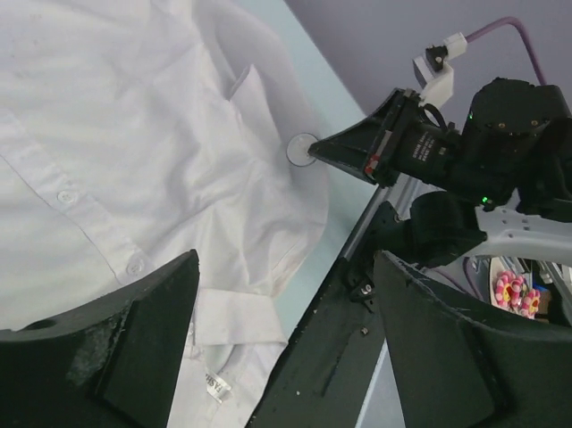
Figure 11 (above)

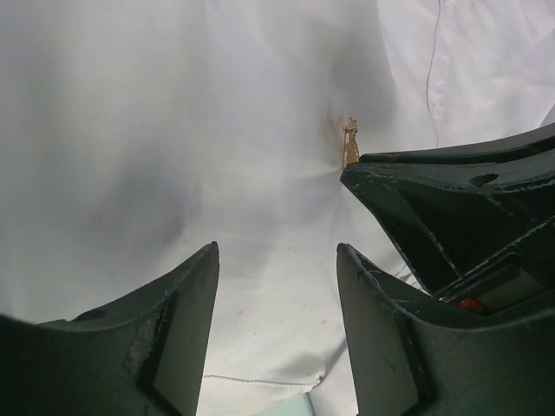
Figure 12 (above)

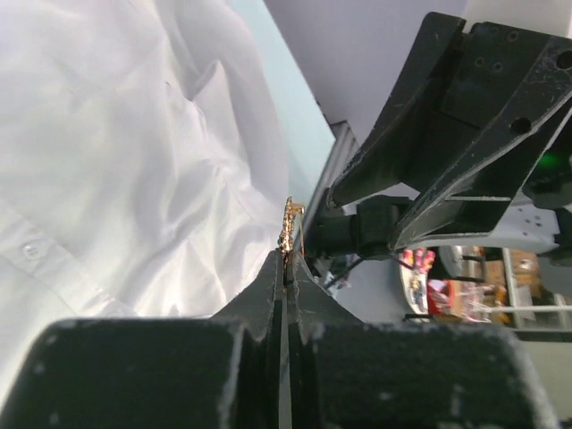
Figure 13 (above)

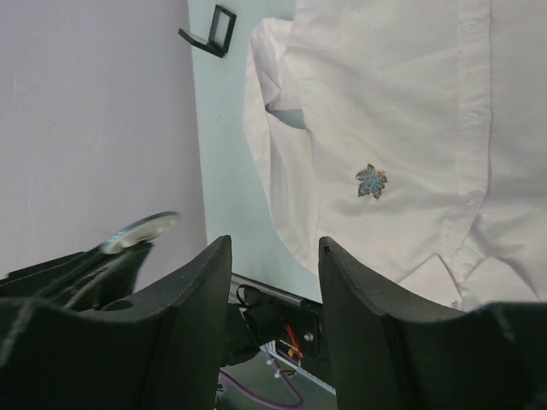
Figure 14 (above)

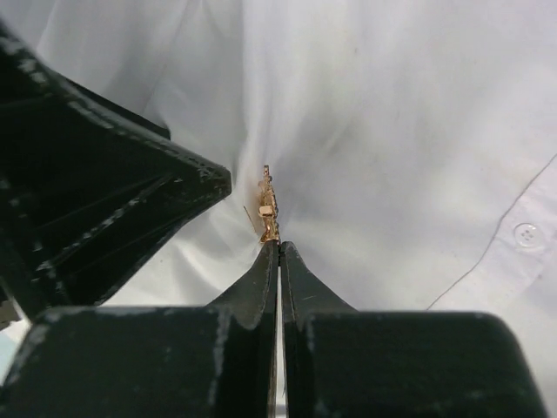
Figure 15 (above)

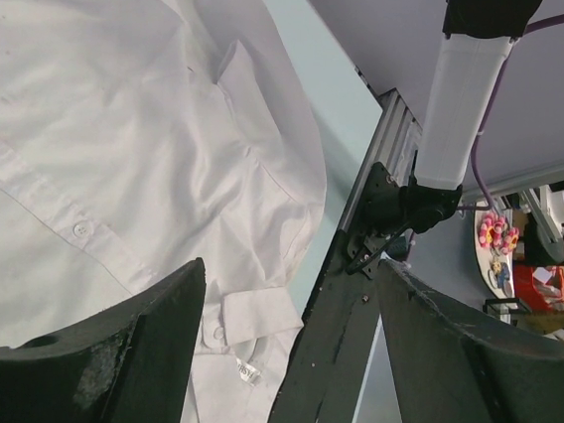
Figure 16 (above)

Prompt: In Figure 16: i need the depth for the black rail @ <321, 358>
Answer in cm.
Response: 45.1 cm

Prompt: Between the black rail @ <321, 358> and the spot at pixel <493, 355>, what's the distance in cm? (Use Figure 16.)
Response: 41.7 cm

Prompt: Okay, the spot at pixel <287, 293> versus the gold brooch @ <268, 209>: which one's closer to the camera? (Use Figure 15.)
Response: The spot at pixel <287, 293>

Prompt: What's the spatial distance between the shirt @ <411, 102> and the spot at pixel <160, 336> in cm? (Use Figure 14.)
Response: 36.3 cm

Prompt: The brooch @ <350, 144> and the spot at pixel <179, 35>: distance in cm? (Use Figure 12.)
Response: 11.0 cm

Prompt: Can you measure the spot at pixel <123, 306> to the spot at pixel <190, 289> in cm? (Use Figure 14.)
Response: 1.8 cm

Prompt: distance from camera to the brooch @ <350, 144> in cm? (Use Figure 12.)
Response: 20.2 cm

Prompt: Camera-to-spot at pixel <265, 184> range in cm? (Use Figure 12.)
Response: 17.9 cm

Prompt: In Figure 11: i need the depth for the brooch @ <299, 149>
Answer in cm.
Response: 43.5 cm

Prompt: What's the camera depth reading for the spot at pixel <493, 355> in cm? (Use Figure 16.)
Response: 6.3 cm

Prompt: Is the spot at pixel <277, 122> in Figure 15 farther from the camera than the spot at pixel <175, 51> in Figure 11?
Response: No

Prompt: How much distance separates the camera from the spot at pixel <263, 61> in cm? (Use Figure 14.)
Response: 52.3 cm

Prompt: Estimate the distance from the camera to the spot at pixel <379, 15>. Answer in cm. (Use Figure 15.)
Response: 16.0 cm

